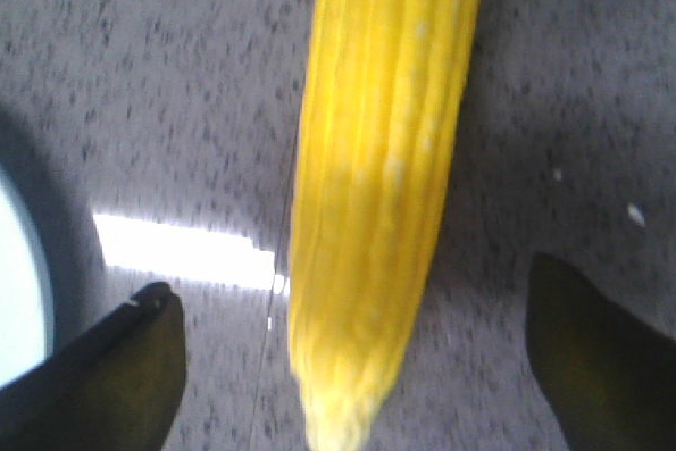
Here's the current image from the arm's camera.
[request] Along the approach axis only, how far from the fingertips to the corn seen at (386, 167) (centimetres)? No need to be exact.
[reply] 5 cm from the fingertips.
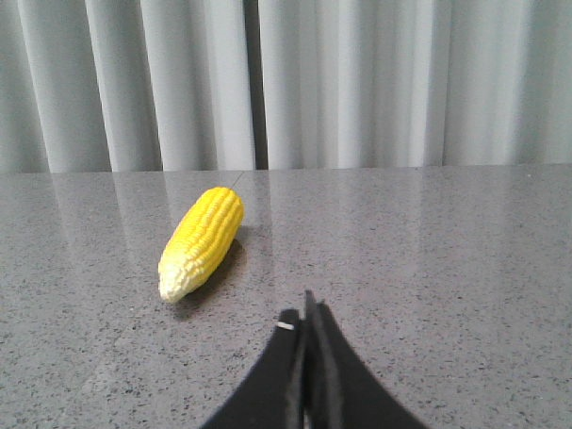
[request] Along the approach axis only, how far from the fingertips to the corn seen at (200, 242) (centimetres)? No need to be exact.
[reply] 23 cm from the fingertips.
